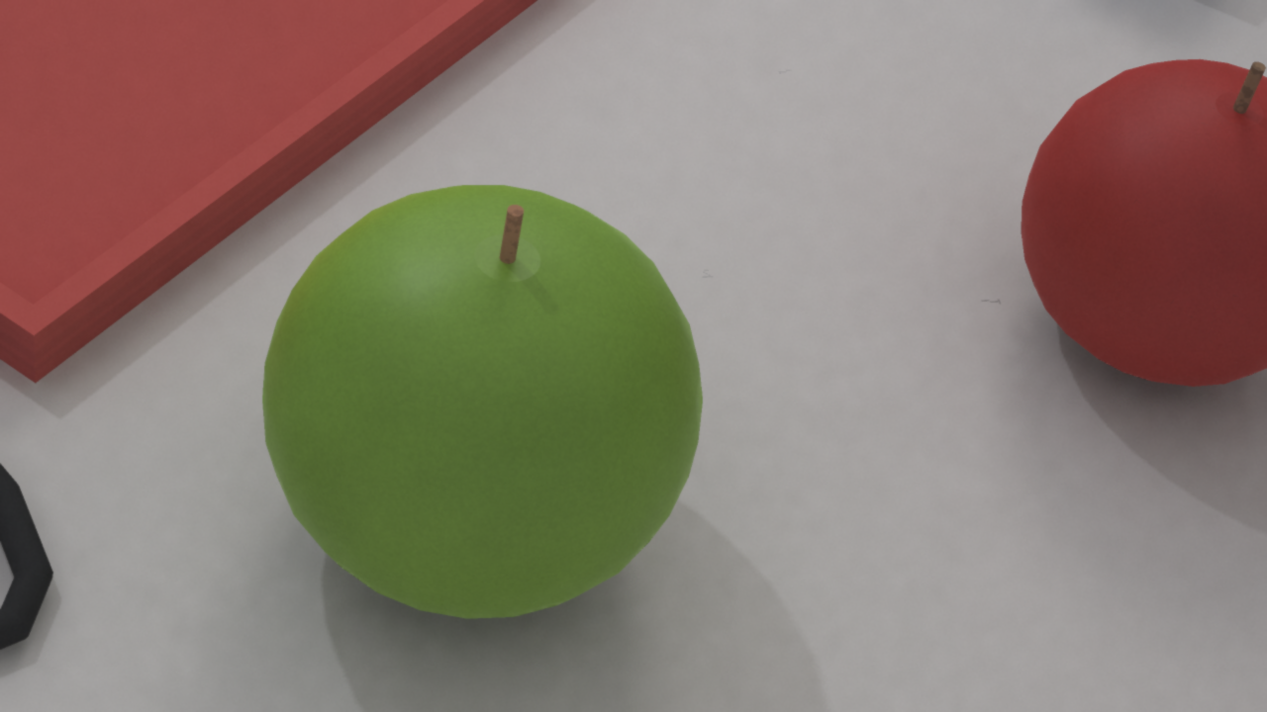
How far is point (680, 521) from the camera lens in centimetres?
42.4

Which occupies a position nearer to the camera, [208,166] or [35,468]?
[35,468]

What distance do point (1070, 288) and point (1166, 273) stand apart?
20 millimetres

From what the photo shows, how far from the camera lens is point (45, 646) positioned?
1.266ft

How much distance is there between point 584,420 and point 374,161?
0.13 m

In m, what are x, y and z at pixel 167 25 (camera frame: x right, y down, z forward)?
(-0.094, -0.067, 0.488)

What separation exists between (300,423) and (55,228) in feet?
0.33

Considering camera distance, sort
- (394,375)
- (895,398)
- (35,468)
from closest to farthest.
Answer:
(394,375) → (35,468) → (895,398)

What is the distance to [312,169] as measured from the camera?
469 millimetres

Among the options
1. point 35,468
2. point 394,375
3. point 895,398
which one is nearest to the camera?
point 394,375

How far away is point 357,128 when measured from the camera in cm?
47.6

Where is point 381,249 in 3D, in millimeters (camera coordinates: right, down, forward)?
(-39, -16, 372)

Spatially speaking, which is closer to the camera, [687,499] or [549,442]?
[549,442]

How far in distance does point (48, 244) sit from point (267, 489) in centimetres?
6.8

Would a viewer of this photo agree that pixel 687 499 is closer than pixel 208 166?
Yes

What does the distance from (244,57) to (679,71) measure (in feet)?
0.30

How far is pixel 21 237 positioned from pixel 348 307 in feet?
0.34

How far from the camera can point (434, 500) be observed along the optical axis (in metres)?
0.36

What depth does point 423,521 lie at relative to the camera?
1.190 feet

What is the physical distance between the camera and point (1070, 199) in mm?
439

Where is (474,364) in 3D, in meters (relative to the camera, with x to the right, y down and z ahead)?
(-0.024, 0.001, 0.359)

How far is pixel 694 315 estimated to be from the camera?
18.09 inches

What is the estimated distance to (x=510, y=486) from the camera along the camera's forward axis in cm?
36.0
